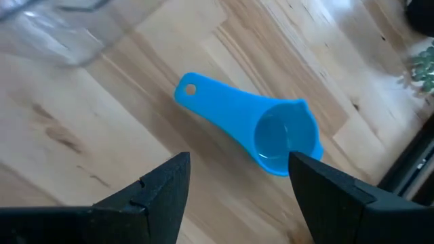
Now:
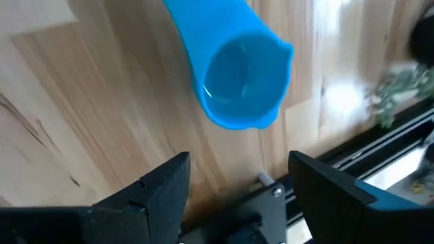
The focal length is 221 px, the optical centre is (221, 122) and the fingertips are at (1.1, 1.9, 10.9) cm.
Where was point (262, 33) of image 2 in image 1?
[278, 104]
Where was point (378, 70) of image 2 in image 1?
[399, 61]
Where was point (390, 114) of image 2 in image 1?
out of view
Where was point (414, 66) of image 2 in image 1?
[433, 41]
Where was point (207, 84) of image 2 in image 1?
[261, 151]
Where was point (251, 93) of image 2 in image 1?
[294, 142]
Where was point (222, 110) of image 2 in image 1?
[279, 164]
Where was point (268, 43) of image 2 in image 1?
[286, 106]
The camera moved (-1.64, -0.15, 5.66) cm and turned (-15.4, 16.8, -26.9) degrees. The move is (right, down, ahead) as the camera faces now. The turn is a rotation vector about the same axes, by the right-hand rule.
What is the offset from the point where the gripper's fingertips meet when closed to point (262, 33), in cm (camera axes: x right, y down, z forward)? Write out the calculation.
In image 1: (278, 104)
Lens distortion: small
Corrected for the turn = (278, 104) rotated by (15.4, -16.8, 26.9) degrees = (231, 59)
Shift in x = 231 − 262 = -31 px
Pixels from centre = 231 − 221 = 10 px
Depth = (focal length × move right − pixels from centre × move ahead) ÷ shift = (221 × (-1.64) − 10 × 5.66) ÷ (-31) = (-362.44 − 56.6) ÷ (-31) = -419.04 ÷ (-31) = 13.5 cm
Right of the camera = (x − centre x) × depth ÷ focal length = (262 − 221) × 13.5 ÷ 221 = 2.5 cm
Down from the camera = (y − centre y) × depth ÷ focal length = (33 − 122) × 13.5 ÷ 221 = -5.4 cm
Offset = (right, down, depth) − fingertips = (2.5, -5.4, 13.5) − (1.1, 1.9, 10.9) = (1.4, -7.3, 2.6) cm
If I closed now, would that point be between the fingertips? no
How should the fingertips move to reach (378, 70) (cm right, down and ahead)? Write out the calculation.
In image 1: (399, 61)
Lens distortion: small
Corrected for the turn = (399, 61) rotated by (15.4, -16.8, 26.9) degrees = (338, 77)
Shift in x = 338 − 378 = -40 px
Pixels from centre = 338 − 221 = 117 px
Depth = (focal length × move right − pixels from centre × move ahead) ÷ shift = (221 × (-1.64) − 117 × 5.66) ÷ (-40) = (-362.44 − 662.22) ÷ (-40) = -1024.66 ÷ (-40) = 25.6 cm
Right of the camera ≈ 18.5 cm
Down from the camera ≈ -6.2 cm
Offset = (right, down, depth) − fingertips = (18.5, -6.2, 25.6) − (1.1, 1.9, 10.9) = (17.4, -8.1, 14.7) cm
If I closed now, would that point be between the fingertips? no
